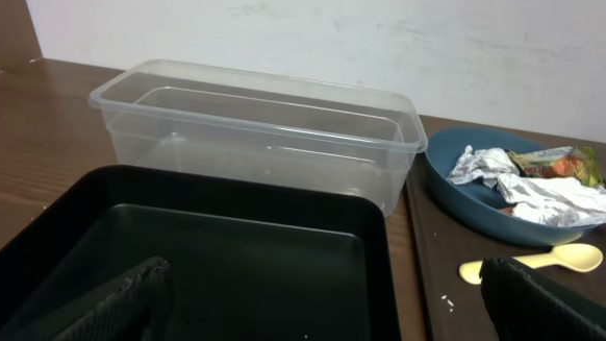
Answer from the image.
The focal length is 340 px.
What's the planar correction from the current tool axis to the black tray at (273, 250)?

left by 47 mm and down by 141 mm

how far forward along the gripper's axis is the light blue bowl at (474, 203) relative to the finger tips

207 mm

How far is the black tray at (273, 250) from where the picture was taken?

305 mm

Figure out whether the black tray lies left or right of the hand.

left

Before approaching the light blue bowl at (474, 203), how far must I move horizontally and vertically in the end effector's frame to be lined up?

right by 147 mm and down by 118 mm

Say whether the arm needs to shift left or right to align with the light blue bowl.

right

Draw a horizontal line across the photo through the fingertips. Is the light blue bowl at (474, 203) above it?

yes

